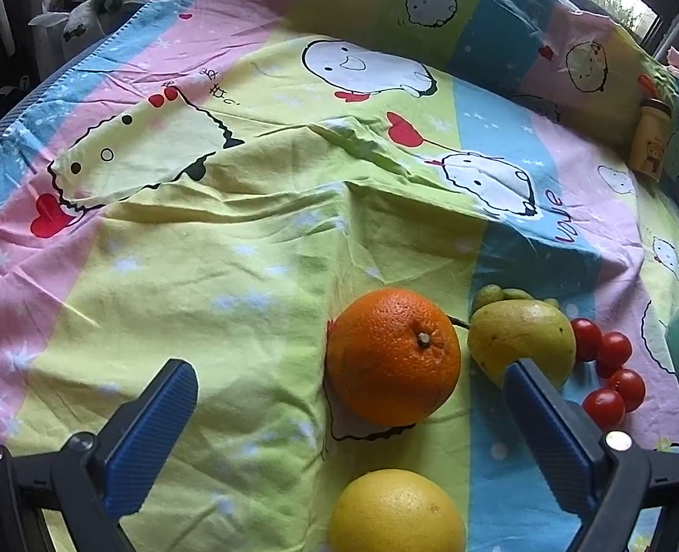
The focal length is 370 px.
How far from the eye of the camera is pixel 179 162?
23.9 centimetres

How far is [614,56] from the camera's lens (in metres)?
0.41

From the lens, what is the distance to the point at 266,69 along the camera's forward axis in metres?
0.33

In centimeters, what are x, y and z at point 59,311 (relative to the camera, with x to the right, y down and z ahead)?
(-14.4, 2.0, 15.1)

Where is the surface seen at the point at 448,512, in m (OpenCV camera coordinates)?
(0.039, 0.089, 0.114)

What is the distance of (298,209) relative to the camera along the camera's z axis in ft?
0.71

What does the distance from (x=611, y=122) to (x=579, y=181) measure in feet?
0.83

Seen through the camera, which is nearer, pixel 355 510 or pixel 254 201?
pixel 355 510

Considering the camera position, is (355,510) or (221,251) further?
(221,251)

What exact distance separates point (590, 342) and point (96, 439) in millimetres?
272

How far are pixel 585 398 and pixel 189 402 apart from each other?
230mm

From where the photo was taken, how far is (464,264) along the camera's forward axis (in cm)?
23.9

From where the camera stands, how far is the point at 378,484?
0.410 ft

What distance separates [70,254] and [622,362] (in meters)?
0.37

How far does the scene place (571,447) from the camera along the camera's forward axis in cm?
6.5

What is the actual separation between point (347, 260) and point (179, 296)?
0.301 ft

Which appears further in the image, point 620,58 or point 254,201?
point 620,58

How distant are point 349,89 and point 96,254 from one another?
29.0 cm

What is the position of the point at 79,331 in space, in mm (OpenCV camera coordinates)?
(-131, 29, 153)

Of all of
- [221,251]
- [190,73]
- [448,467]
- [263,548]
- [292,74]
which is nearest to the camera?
[263,548]

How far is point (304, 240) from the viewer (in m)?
0.20

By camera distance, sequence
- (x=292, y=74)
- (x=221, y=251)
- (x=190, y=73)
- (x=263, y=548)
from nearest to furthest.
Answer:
1. (x=263, y=548)
2. (x=221, y=251)
3. (x=190, y=73)
4. (x=292, y=74)

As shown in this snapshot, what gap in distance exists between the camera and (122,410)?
79 millimetres
